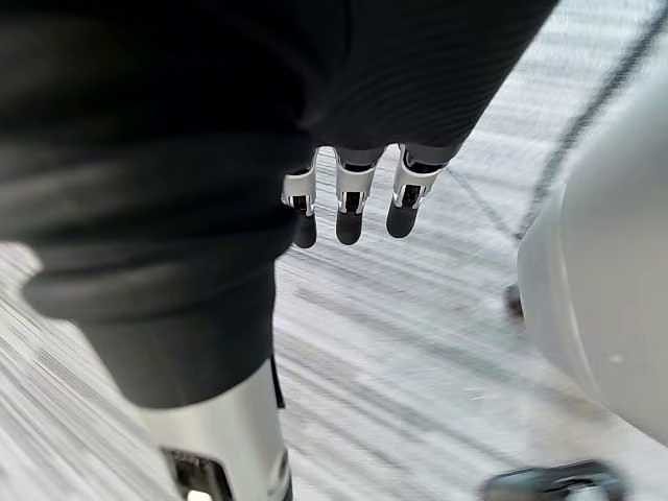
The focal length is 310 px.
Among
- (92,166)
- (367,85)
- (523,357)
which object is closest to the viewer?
(92,166)

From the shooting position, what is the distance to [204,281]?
0.186 feet

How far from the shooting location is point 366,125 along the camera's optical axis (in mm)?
78

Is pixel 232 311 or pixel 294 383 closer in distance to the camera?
pixel 232 311

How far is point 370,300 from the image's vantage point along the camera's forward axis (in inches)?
22.92

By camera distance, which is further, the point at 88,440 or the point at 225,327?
the point at 88,440

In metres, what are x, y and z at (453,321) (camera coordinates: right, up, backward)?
(0.213, -0.098, -0.529)

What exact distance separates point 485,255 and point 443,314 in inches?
4.75

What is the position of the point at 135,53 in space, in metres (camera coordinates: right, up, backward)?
(-0.025, 0.028, -0.041)

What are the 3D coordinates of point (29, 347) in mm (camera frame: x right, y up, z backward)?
(-879, -247, -924)

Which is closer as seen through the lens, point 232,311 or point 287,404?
point 232,311

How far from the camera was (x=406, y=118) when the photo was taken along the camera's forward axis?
7.8cm

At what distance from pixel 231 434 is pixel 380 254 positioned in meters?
0.541

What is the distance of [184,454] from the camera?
0.065 m

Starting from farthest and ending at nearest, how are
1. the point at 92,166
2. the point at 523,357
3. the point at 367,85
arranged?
the point at 523,357 → the point at 367,85 → the point at 92,166

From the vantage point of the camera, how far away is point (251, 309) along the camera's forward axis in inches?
2.58

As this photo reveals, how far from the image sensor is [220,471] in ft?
0.214

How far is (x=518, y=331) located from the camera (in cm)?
49.6

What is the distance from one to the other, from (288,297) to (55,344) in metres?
0.751

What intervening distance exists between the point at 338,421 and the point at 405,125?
58.5 cm

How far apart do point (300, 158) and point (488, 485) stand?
60.6cm

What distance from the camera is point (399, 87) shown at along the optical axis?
6.8 cm

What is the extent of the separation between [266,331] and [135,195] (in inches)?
1.49
